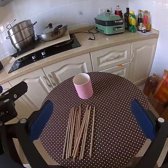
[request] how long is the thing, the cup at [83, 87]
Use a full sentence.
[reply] The maximum extent of the cup at [83, 87] is roughly 13.7 cm.
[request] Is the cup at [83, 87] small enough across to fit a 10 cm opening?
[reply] Yes.
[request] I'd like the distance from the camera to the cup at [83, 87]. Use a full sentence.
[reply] The estimated depth of the cup at [83, 87] from the camera is 43.7 cm.
